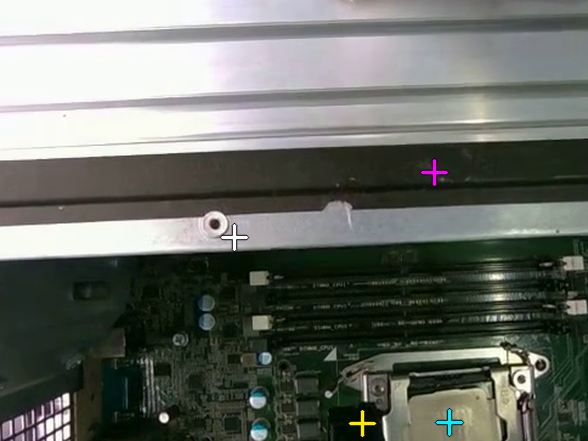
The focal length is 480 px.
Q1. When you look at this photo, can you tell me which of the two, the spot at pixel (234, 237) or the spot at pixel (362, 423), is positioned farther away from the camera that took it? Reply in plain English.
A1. The spot at pixel (362, 423) is farther.

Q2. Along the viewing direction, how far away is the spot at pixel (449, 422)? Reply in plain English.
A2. Depth: 21.7 centimetres.

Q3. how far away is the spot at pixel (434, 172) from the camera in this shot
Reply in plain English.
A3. Roughly 8.8 centimetres from the viewpoint.

